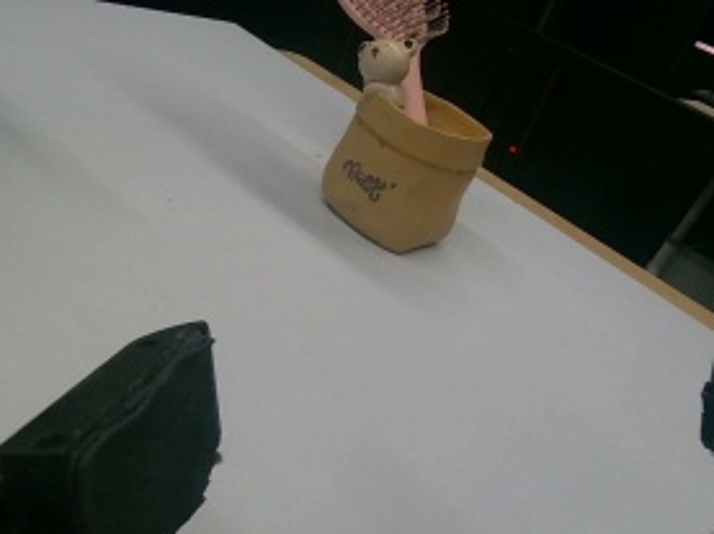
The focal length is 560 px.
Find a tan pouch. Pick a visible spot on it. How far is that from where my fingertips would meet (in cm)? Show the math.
Where the fingertips would meet: at (458, 342), depth ~ 11.2 cm
Tan pouch: at (400, 166), depth ~ 30.5 cm
Forward = object depth - fingertip depth = 30.5 - 11.2 = 19.3 cm
Right of the fingertips ~ -1.6 cm
Down from the fingertips ~ -8.4 cm
Straight-line distance = sqrt(forward**2 + right**2 + down**2) = sqrt(19.3**2 + (-1.6)**2 + (-8.4)**2) = 21.1 cm
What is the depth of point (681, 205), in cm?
156.6
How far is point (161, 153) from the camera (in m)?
0.327
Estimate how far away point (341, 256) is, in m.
0.307
